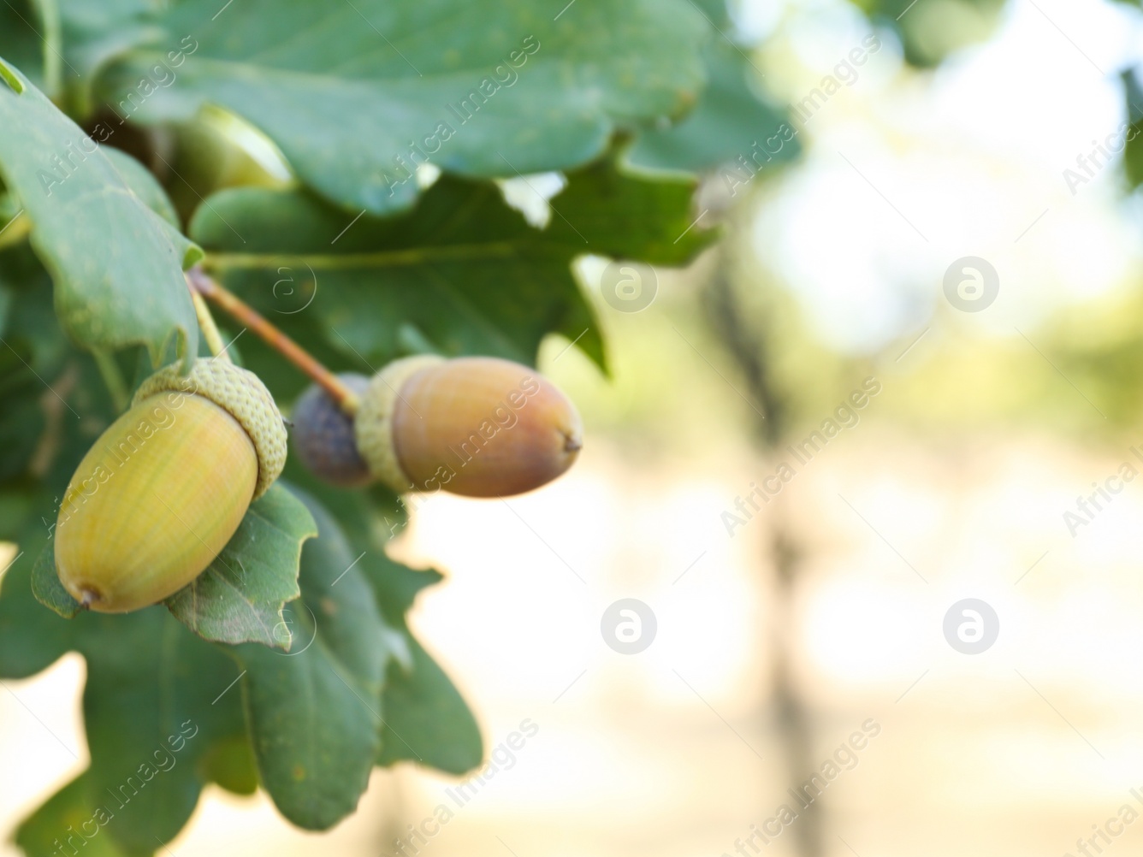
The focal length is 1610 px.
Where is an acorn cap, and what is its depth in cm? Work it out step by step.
Pixel: (236, 403)
Endpoints: (173, 364), (285, 449)
Apparent size = √((285 - 173)² + (449 - 364)²) = 141 px
True size ≈ 1.4 cm
Depth = focal length · true size / apparent size = 1610 · 1.4 / 141 = 16.0 cm
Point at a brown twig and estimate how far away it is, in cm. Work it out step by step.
Pixel: (274, 338)
Endpoints: (189, 269), (358, 406)
Apparent size = √((358 - 189)² + (406 - 269)²) = 218 px
True size ≈ 2.5 cm
Depth = focal length · true size / apparent size = 1610 · 2.5 / 218 = 18.5 cm
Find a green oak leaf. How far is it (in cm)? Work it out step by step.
Pixel: (445, 262)
Endpoints: (211, 269), (708, 241)
Apparent size = √((708 - 211)² + (269 - 241)²) = 498 px
True size ≈ 6.9 cm
Depth = focal length · true size / apparent size = 1610 · 6.9 / 498 = 22.3 cm
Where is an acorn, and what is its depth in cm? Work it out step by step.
Pixel: (168, 485)
Endpoints: (77, 599), (255, 378)
Apparent size = √((255 - 77)² + (599 - 378)²) = 284 px
True size ≈ 2.7 cm
Depth = focal length · true size / apparent size = 1610 · 2.7 / 284 = 15.3 cm
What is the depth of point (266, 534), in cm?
16.0
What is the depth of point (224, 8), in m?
0.23
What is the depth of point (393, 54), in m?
0.22
